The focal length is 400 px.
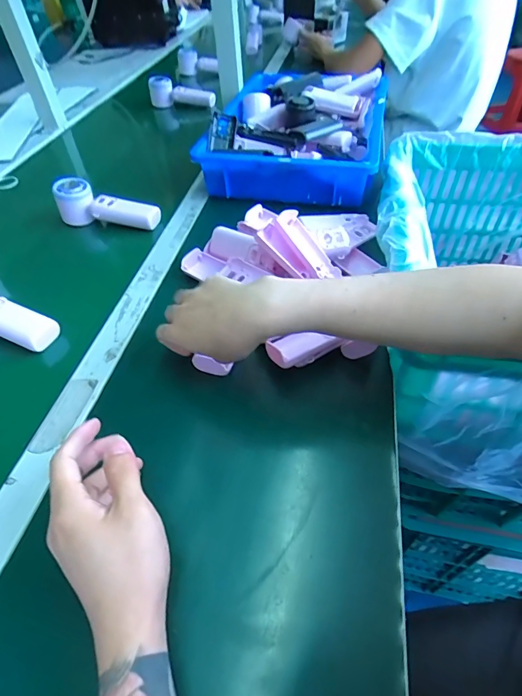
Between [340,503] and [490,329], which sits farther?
[340,503]

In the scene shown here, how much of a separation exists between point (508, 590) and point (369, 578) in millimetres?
562

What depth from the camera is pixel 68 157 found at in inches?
37.68

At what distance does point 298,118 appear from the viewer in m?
0.753

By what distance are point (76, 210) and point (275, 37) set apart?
1509 mm

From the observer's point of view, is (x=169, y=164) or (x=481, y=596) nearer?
(x=481, y=596)

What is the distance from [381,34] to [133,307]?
0.979 m

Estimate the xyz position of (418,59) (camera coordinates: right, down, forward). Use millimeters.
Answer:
(391, -717, 986)

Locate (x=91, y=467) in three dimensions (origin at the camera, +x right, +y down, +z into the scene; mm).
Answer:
(-138, 97, 324)

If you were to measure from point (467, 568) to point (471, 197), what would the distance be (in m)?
0.680

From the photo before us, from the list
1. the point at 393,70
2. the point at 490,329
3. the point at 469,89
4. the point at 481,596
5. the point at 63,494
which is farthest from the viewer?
the point at 469,89

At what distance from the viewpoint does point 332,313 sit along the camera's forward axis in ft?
1.040

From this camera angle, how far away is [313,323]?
0.321m

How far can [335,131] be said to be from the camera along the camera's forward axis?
650mm

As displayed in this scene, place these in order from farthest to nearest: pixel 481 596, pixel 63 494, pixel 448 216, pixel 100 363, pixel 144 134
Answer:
pixel 144 134
pixel 481 596
pixel 448 216
pixel 100 363
pixel 63 494

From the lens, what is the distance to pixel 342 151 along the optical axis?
0.667m

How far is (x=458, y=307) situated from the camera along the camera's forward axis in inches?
12.37

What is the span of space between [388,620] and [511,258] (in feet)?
2.062

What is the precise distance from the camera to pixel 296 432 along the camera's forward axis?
47.7 cm

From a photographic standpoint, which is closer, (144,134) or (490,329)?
(490,329)

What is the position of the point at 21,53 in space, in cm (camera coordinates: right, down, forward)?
(-50.3, -62.0, 83.4)

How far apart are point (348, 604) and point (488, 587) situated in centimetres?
56.5

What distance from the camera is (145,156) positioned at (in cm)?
179.5
